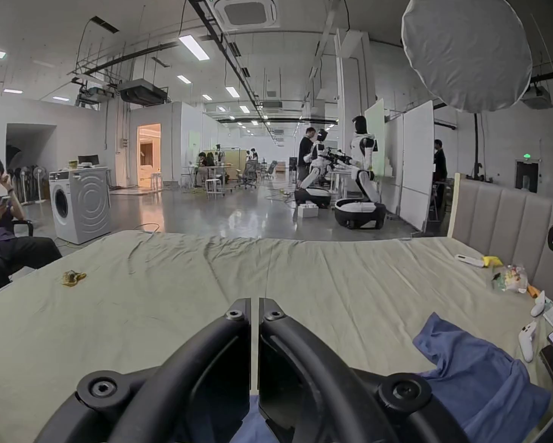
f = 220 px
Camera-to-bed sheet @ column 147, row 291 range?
0.53 metres
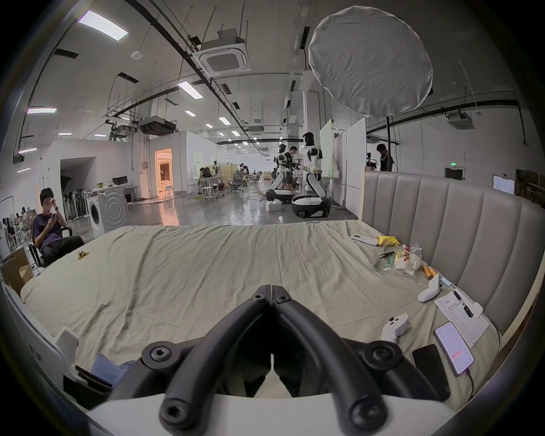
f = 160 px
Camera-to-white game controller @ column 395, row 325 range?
0.23 metres
